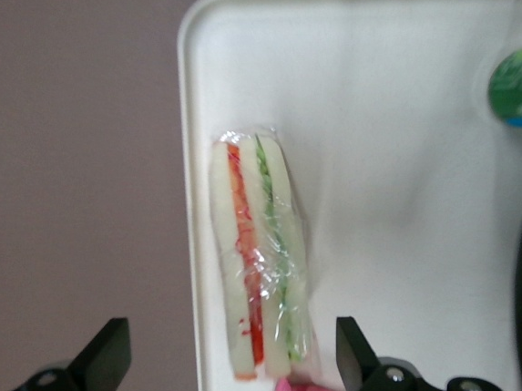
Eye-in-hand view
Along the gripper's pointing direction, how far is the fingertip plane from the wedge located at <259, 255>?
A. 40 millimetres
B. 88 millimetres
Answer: B.
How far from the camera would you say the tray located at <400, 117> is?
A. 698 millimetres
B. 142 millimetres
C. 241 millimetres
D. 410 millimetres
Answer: C.
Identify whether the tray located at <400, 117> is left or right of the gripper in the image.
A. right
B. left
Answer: A.
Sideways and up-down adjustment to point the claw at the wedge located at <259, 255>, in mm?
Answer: Right: 10 millimetres / up: 4 millimetres.
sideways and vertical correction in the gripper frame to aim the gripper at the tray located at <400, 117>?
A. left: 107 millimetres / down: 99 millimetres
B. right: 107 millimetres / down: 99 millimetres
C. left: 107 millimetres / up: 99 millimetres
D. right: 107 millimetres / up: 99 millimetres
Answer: D.
